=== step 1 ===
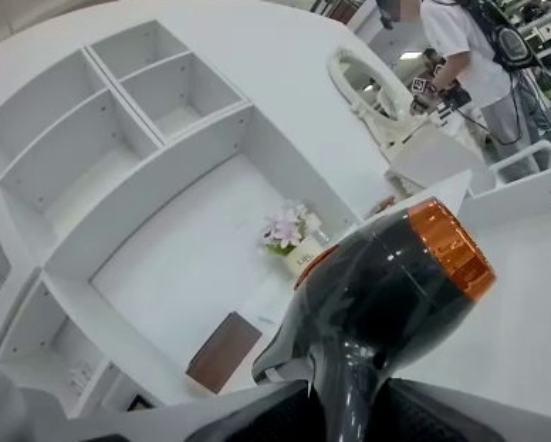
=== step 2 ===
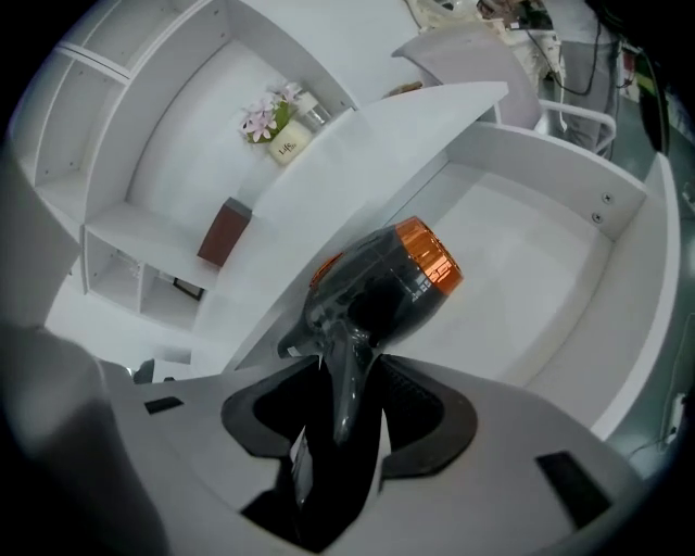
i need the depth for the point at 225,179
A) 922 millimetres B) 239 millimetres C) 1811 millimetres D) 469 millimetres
D) 469 millimetres
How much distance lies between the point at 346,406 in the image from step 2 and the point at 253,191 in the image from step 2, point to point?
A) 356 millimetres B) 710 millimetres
B) 710 millimetres
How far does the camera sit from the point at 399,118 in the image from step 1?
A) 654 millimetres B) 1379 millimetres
B) 1379 millimetres
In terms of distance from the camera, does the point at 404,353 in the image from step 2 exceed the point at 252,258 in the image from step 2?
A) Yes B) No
B) No
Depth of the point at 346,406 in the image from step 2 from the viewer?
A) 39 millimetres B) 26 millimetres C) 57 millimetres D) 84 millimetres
D) 84 millimetres
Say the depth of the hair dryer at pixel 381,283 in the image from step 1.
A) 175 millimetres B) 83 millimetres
B) 83 millimetres
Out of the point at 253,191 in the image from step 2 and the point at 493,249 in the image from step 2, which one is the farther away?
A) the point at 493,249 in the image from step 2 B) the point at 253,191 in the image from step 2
B) the point at 253,191 in the image from step 2
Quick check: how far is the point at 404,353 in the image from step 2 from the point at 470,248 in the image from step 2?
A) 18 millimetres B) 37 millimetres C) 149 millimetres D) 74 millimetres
C) 149 millimetres
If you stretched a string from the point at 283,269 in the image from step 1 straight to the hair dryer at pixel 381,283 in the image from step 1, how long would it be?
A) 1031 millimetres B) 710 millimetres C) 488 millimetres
B) 710 millimetres
